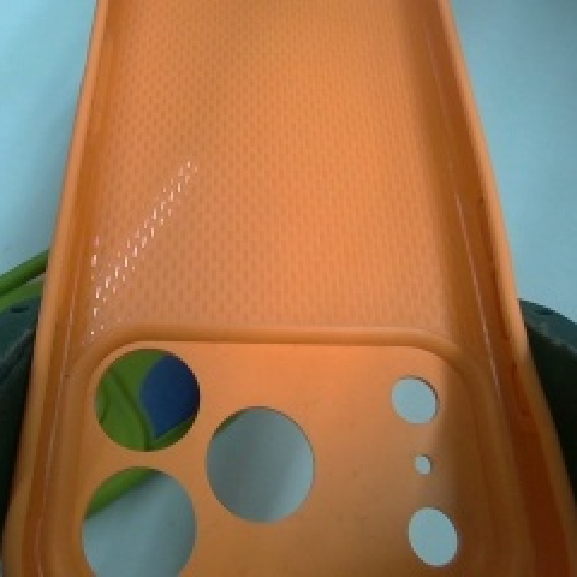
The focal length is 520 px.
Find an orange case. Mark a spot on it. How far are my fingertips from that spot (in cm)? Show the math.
Where the fingertips would meet: at (270, 323), depth ≈ 11.4 cm
Orange case: at (280, 248), depth ≈ 8.6 cm
Ahead = object depth - fingertip depth = 8.6 - 11.4 = -2.8 cm
Right of the fingertips ≈ -0.1 cm
Down from the fingertips ≈ -1.4 cm
Distance = √(ahead² + right² + down²) = √((-2.8)² + (-0.1)² + (-1.4)²) = 3.1 cm
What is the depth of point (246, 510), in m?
0.152
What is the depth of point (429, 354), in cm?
7.9
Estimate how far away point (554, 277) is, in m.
0.181
